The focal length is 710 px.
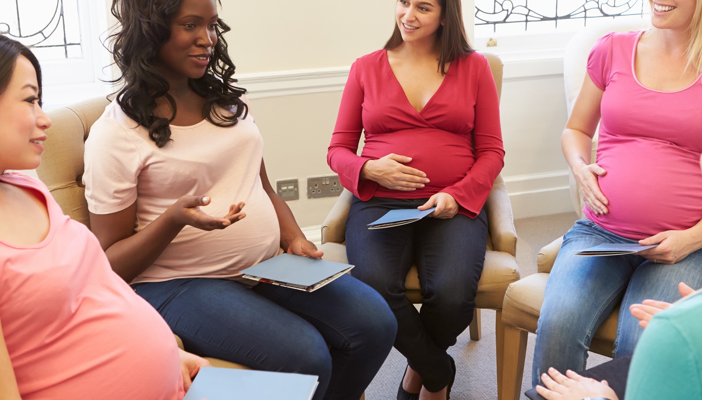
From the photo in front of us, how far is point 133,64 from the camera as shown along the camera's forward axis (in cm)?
169

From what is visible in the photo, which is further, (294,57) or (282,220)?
(294,57)

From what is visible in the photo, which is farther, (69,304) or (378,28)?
(378,28)

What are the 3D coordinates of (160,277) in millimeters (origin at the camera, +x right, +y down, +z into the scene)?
(-465, 189, 1740)

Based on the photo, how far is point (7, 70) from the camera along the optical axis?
1.14 metres

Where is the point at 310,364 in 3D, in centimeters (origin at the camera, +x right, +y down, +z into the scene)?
(-9, 36, 158)

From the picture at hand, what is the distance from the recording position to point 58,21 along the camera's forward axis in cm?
306

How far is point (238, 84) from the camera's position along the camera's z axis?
302 cm

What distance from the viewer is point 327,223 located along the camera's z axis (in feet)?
7.45

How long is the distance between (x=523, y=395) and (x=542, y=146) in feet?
5.57

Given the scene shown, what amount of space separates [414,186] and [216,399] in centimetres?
107

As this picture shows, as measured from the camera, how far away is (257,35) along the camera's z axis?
3030mm

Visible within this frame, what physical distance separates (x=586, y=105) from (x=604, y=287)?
66cm

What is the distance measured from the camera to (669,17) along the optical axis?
1.95 m

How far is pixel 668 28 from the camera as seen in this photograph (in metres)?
2.00

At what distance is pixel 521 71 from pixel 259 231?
2.23 meters

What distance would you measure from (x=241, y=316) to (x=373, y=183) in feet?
2.56

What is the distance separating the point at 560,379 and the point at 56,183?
129cm

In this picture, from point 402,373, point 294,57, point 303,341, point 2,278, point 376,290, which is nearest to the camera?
point 2,278

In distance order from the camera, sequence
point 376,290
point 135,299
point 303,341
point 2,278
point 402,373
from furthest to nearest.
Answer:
point 402,373
point 376,290
point 303,341
point 135,299
point 2,278

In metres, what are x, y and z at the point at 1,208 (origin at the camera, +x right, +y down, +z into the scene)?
(-0.58, 0.01, 1.18)

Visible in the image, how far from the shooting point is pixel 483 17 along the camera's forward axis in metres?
3.76

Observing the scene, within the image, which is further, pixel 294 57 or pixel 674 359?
pixel 294 57
